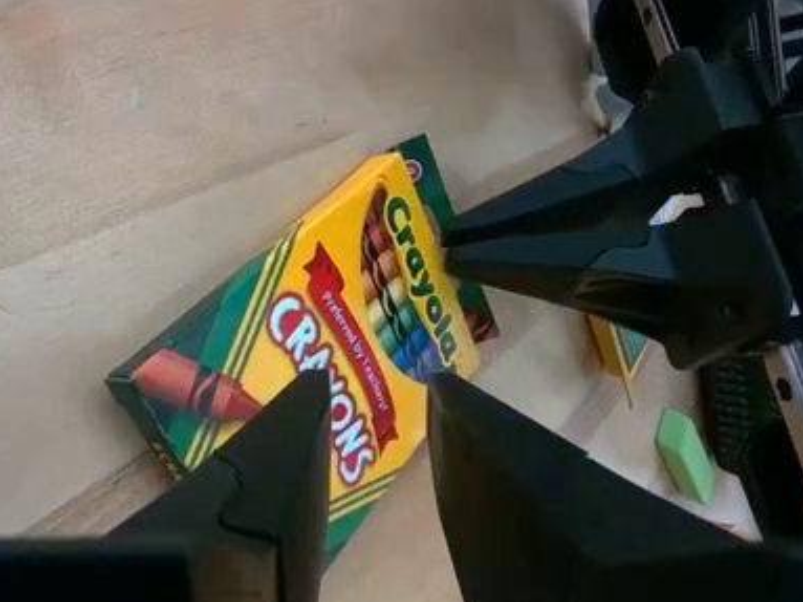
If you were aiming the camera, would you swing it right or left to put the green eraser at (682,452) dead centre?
Right.

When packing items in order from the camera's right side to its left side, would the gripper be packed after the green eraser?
Yes.

